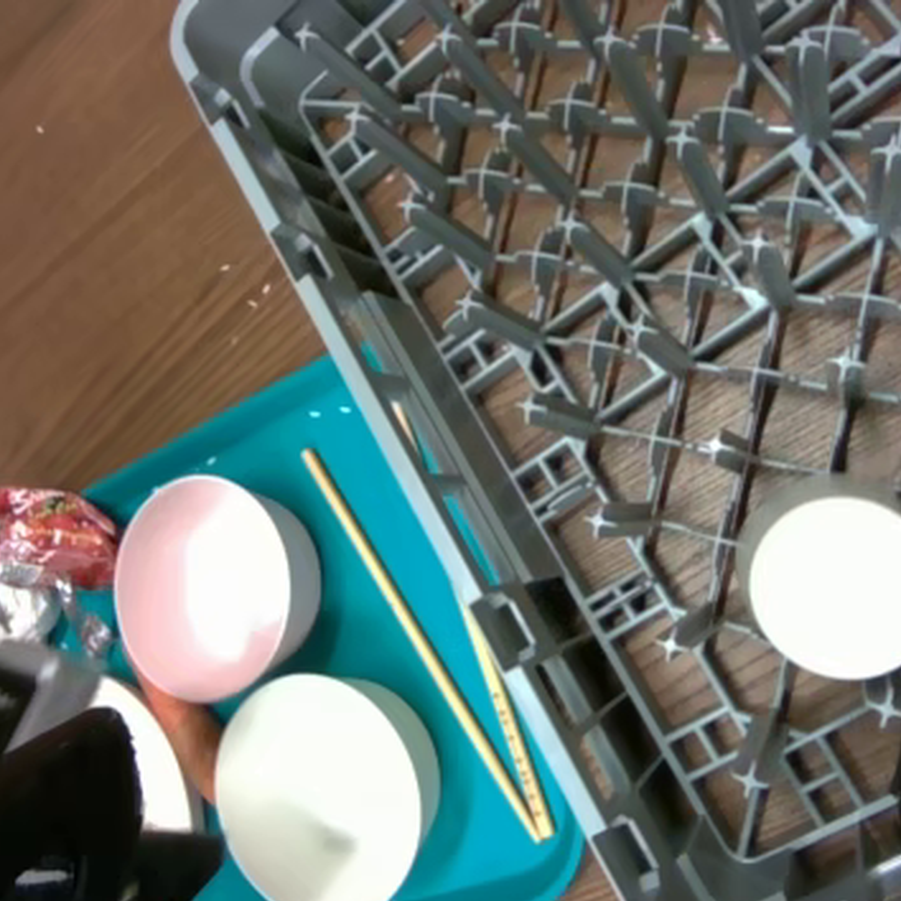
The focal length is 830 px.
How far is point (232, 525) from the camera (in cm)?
46.6
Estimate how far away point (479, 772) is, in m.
0.419
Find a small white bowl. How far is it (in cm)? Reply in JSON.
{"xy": [329, 764], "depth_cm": 41.3}
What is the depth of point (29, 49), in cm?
59.1
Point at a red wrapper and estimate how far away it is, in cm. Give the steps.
Location: (52, 535)
Endpoints: (47, 578), (54, 492)
Apparent size = √((54 - 47)² + (578 - 492)²) = 86 px
Physical size ≈ 5.4 cm
Distance = focal length × physical size / apparent size = 830 × 5.4 / 86 = 52.1 cm
